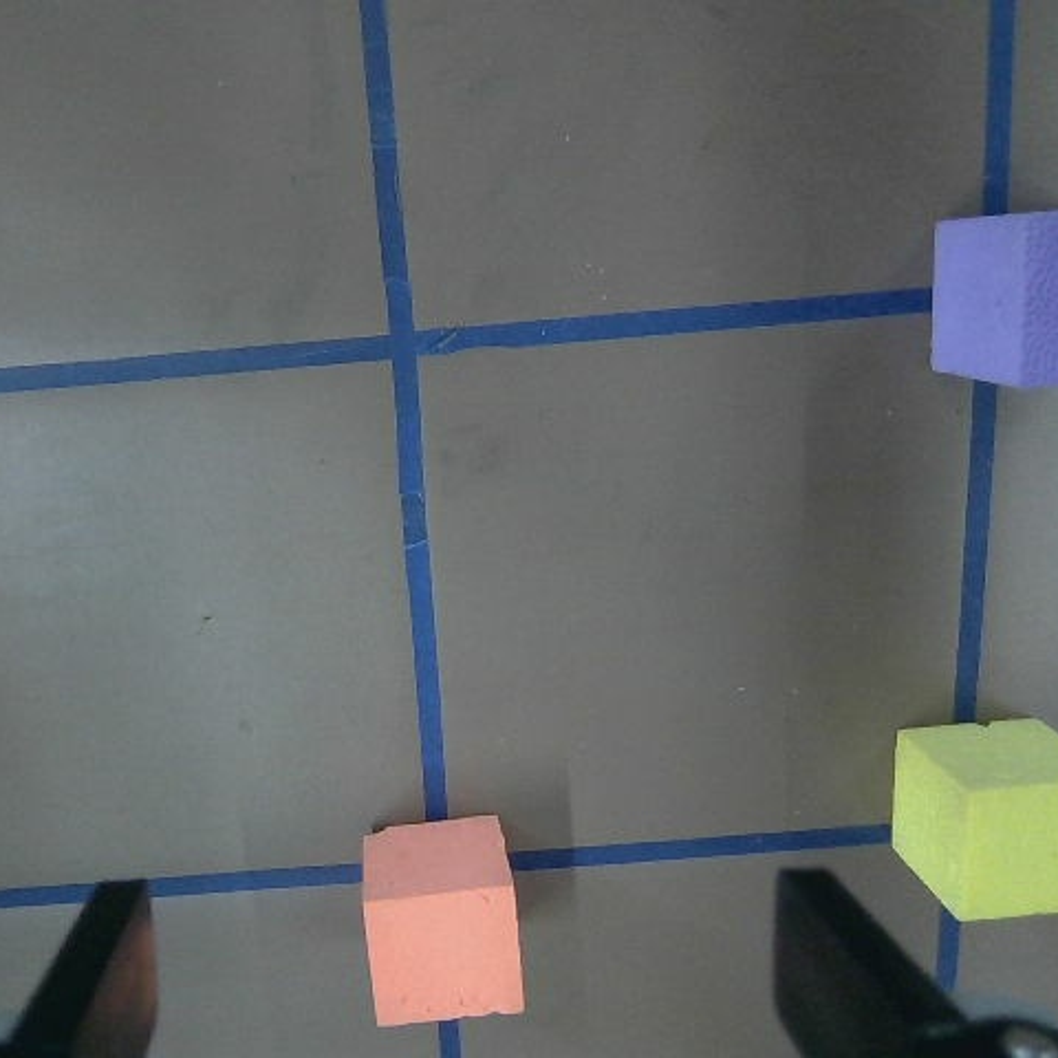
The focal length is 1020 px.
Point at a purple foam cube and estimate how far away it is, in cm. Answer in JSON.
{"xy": [1006, 314], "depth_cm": 36.4}
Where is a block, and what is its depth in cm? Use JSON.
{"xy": [437, 882], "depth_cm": 41.5}
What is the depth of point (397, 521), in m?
0.433
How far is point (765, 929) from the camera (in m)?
0.481
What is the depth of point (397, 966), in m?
0.414
